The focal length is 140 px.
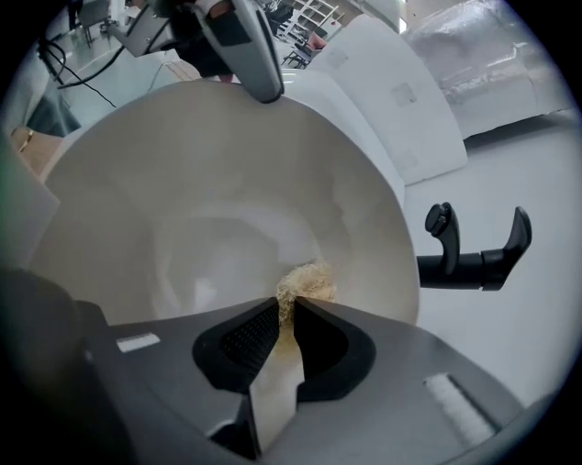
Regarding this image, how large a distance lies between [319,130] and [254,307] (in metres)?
0.16

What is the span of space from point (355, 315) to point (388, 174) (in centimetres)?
38.0

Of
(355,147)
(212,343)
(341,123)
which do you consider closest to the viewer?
(212,343)

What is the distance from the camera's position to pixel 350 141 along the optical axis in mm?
113

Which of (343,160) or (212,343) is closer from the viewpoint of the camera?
(212,343)

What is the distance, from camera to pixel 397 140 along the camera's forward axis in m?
0.30

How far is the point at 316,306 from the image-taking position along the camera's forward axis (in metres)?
0.09

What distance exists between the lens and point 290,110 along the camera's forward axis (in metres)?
0.10

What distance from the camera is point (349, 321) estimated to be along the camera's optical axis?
0.07 m

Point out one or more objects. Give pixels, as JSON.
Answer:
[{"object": "sponge", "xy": [303, 280]}]

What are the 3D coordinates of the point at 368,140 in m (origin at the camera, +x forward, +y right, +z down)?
(0.283, 0.197, -0.230)

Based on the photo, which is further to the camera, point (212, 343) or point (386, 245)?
point (386, 245)

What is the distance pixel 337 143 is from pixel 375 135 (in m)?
0.35

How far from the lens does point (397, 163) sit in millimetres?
341

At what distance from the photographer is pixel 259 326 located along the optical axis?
7.8 centimetres

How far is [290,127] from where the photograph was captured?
11.3 centimetres

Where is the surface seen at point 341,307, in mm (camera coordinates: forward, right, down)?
(83, 34, 50)

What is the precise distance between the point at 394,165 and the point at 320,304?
0.48 metres
